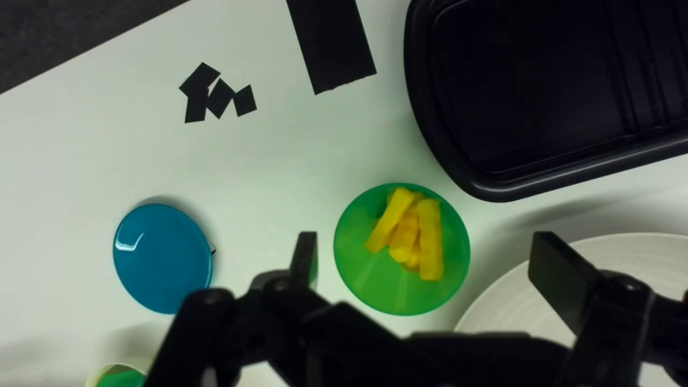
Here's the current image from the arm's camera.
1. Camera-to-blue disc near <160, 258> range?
~13.5 inches
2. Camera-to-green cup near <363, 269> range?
~9.9 inches
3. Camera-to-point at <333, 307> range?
~3.8 inches
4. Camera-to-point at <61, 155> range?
~14.1 inches
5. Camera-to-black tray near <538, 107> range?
~10.5 inches
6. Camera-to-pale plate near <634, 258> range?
~10.0 inches
